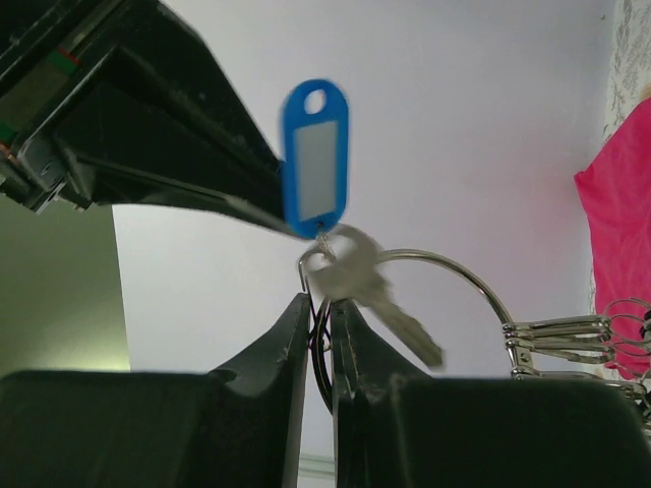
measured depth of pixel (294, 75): 699 millimetres
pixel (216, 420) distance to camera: 31 millimetres
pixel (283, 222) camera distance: 127 millimetres
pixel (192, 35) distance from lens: 114 millimetres
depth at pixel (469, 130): 658 millimetres
